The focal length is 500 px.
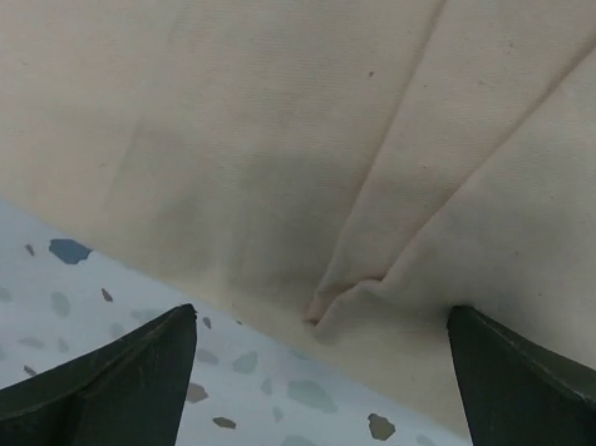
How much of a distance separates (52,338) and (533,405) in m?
0.198

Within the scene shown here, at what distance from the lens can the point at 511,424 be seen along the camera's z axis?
0.095 m

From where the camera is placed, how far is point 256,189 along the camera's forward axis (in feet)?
0.519

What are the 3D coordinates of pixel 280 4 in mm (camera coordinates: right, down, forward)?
(-4, -58, 136)

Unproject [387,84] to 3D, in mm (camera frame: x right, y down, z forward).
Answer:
(24, -37, 134)

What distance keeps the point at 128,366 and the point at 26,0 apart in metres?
0.120

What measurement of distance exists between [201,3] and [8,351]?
17.9cm

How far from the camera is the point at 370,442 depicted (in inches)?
7.51

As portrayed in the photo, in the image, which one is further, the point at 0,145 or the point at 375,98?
the point at 0,145

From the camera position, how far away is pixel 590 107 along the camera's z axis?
121 mm

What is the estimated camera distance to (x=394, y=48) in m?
0.130

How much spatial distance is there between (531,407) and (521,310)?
6.4 centimetres

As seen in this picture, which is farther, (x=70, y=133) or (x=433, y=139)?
(x=70, y=133)

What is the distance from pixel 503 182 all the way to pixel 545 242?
2.2cm

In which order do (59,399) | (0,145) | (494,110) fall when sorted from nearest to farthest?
(59,399) < (494,110) < (0,145)

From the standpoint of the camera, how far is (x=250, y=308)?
0.580ft

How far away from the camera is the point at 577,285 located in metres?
0.137

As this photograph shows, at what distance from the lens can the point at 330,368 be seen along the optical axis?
0.180 meters

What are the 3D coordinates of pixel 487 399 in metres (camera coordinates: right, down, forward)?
(0.044, 0.041, 0.110)

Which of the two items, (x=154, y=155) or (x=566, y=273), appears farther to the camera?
(x=154, y=155)

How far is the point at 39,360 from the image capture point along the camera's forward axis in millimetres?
222

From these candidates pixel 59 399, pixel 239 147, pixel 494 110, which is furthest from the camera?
pixel 239 147
